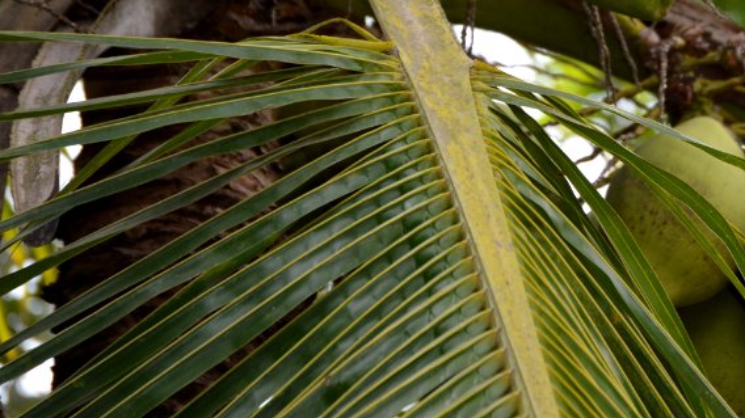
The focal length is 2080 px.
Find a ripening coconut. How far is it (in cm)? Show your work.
Location: (666, 226)
Edge pixels: (676, 304), (694, 117)
Size in pixels = sqrt((694 - 676)**2 + (304 - 117)**2) = 188 px
Physical size ~ 21.6 cm
Depth = focal length * physical size / size in pixels = 2080 * 21.6 / 188 = 239.0 cm
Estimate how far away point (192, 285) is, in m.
1.89
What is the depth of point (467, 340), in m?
1.82
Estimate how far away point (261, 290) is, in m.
1.86
